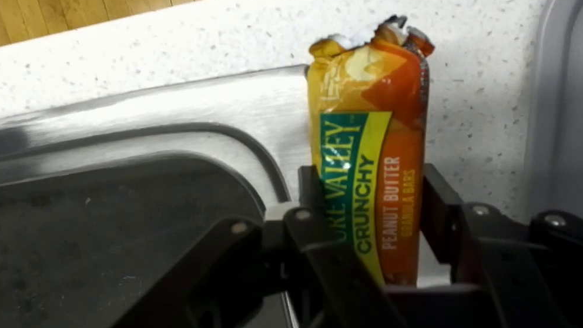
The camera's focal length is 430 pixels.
Euclidean point [78, 281]–point [7, 84] (mm) = 251
Euclidean point [348, 303]–point [105, 276] (mm) = 400
Euclidean point [59, 208]–point [15, 24] (mm) = 969
lens-to-point [105, 276] distance (mm) = 424
